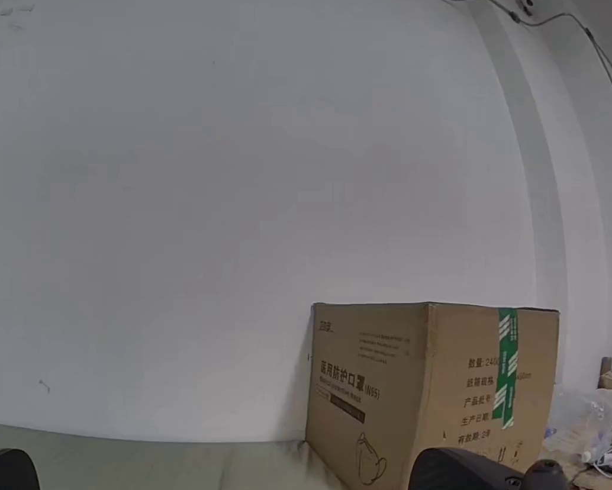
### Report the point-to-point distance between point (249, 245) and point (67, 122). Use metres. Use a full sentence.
The direct distance between point (249, 245) and point (67, 122) works out to 0.817 m.

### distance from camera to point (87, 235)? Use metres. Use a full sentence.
The scene depth at point (87, 235) is 0.933 m.

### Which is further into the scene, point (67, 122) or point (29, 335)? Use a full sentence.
Comparing point (29, 335) and point (67, 122), the more distant object is point (67, 122).

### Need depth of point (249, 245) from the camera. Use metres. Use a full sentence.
The camera is separated from point (249, 245) by 1.116 m.

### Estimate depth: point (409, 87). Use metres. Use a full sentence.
The photo places point (409, 87) at a depth of 1.494 m.

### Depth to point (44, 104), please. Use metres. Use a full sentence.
From where the picture was taken, point (44, 104) is about 0.942 m away.

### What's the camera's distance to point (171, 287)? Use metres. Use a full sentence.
Point (171, 287) is at a depth of 1.003 m.

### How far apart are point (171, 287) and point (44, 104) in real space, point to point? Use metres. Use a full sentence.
A string stretched from point (171, 287) to point (44, 104) would measure 0.881 m.

